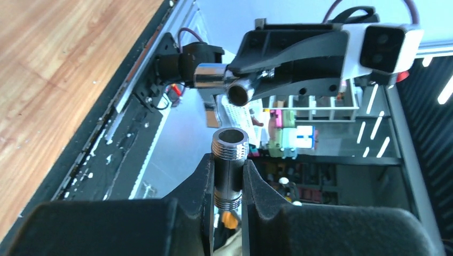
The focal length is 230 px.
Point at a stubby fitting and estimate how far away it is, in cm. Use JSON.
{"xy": [230, 138], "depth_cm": 12.9}
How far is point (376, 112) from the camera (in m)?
4.27
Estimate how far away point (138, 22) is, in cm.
45.5
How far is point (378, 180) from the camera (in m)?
3.94
